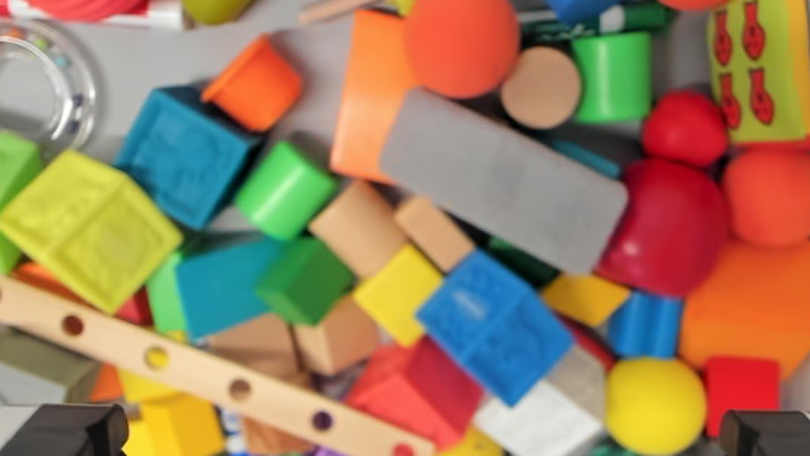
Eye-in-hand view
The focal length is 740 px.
Assess: is the green cylinder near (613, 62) narrow enough for a finger spread of 9cm? Return JSON.
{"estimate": true}
In the image, going from the yellow ball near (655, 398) to the green cylinder, is the direction up or down? Return JSON.
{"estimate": "up"}
which way must the yellow ball travel sideways to end up centred in the photo? Return JSON.
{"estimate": "left"}
